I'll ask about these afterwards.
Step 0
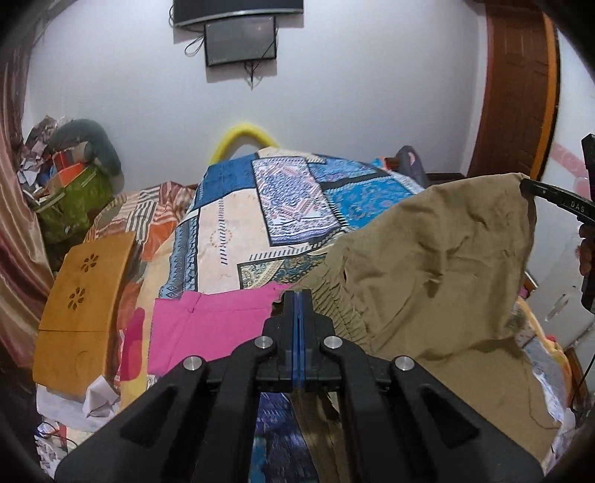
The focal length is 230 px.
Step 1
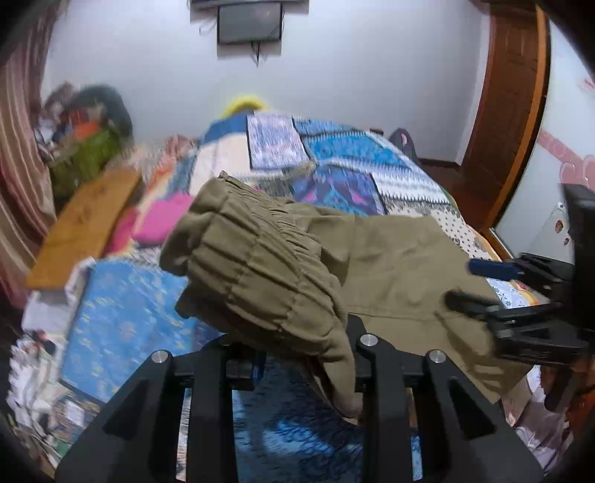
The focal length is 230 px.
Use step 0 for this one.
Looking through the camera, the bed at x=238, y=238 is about 0.496 m away.
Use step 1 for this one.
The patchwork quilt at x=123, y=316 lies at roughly 0.216 m from the camera.
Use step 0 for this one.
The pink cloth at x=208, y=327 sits 0.315 m from the camera.
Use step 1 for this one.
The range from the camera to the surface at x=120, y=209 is 0.510 m.
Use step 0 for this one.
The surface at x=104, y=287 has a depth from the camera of 0.421 m.
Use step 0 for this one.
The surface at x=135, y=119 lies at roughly 1.007 m from the camera.
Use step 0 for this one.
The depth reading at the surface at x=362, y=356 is 0.069 m.
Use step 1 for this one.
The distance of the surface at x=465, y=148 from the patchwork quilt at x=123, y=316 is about 2.726 m.
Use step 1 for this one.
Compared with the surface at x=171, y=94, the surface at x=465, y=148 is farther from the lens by 0.635 m.
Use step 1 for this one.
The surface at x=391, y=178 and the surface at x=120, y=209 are 0.740 m apart.
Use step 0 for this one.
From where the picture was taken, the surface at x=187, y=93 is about 1.029 m away.
